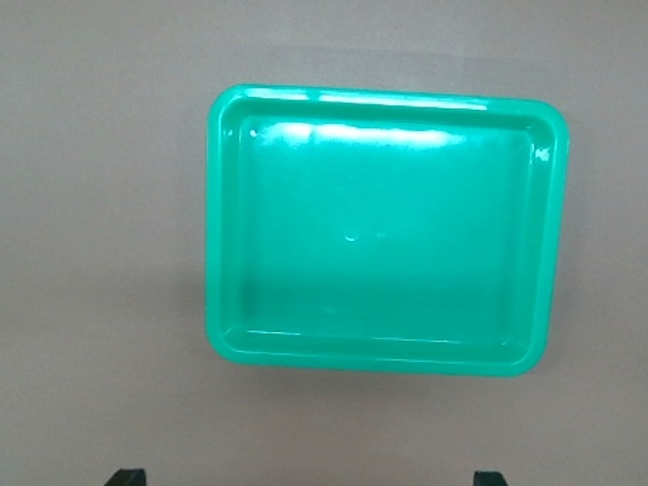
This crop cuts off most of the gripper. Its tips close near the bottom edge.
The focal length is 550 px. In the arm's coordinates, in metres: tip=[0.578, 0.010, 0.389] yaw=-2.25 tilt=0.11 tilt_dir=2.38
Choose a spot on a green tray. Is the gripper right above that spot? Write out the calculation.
Green tray: at (385, 224)
Where the gripper would land: (339, 259)
Error right in the picture ≈ 0.046 m
Error up in the picture ≈ 0.034 m
Picture right, in the arm's axes = (cos(yaw), sin(yaw)) = (cos(-2.25), sin(-2.25)) = (-0.628, -0.778)
Picture up, in the arm's axes = (-sin(yaw), cos(yaw)) = (0.778, -0.628)
Move = error right × picture right + error up × picture up = 0.046 × (-0.628, -0.778) + 0.034 × (0.778, -0.628) = (-0.002, -0.057) m
Target = tip + move = (0.578, 0.010) + (-0.002, -0.057) = (0.576, -0.047) m
Distance to move = √((-0.002)² + (-0.057)²) = 0.057 m
Lined up (within 0.02 m)? 0.057 ≥ 0.02, so no
